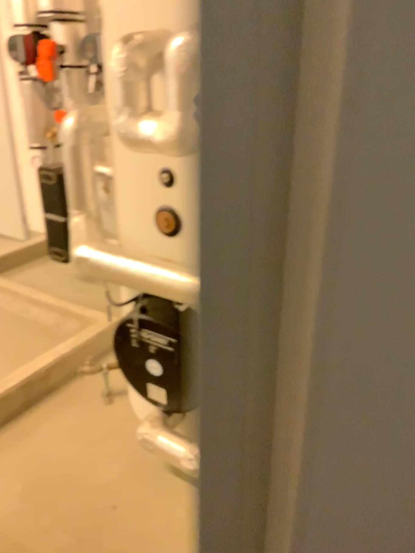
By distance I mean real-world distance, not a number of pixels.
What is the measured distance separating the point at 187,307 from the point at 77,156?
2.20 ft

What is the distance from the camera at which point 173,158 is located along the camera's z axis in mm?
1475

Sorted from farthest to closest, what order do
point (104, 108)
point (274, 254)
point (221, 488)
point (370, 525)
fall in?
1. point (104, 108)
2. point (221, 488)
3. point (274, 254)
4. point (370, 525)

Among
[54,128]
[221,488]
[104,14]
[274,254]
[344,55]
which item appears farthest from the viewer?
[54,128]

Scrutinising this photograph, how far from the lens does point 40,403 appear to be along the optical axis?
7.00ft

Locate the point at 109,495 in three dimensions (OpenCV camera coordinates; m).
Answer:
(-0.34, 0.75, 1.70)

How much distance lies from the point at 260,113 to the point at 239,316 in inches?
2.8

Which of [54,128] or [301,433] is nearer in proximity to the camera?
[301,433]

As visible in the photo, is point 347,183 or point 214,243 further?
point 214,243

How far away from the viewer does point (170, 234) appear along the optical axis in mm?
1567

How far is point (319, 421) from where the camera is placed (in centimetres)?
14

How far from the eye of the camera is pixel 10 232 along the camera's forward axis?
3882 millimetres

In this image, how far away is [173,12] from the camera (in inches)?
51.2

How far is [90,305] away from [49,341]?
1.25 ft

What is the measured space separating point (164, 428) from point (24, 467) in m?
0.54

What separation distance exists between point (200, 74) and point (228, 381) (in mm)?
989

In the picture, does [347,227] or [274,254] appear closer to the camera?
[347,227]

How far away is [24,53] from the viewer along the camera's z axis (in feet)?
9.53

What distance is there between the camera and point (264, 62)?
13 cm

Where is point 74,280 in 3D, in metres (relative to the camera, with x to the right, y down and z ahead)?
(-0.87, 0.02, 3.25)

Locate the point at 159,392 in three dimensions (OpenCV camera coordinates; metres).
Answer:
(-0.17, 0.41, 1.74)

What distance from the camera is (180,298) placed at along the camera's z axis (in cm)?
142

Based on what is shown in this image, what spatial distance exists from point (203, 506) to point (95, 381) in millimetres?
2182
